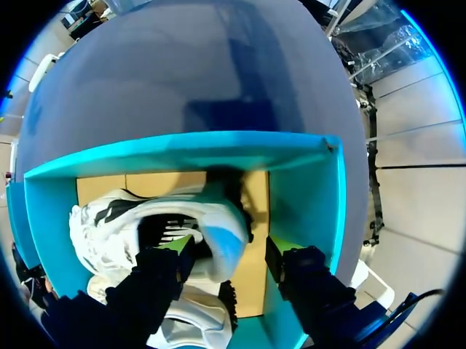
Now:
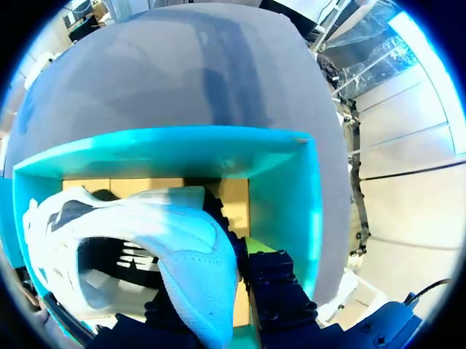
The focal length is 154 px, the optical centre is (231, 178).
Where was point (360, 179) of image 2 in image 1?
[376, 168]
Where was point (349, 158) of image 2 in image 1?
[367, 145]
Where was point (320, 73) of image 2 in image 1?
[338, 60]
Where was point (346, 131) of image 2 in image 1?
[363, 117]
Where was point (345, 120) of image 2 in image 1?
[362, 106]
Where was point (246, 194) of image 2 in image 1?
[266, 185]
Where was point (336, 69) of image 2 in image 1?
[351, 53]
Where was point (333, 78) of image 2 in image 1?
[348, 63]
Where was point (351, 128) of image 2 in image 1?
[368, 114]
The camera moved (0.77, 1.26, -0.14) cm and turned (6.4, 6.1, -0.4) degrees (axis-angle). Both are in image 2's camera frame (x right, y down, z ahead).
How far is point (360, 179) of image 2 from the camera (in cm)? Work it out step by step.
In image 1: (376, 168)
Lens distortion: too large to triangulate
Depth by eye ≈ 106.6 cm
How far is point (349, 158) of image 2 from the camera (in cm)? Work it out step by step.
In image 1: (367, 145)
Lens distortion: too large to triangulate
Depth by eye ≈ 119.2 cm
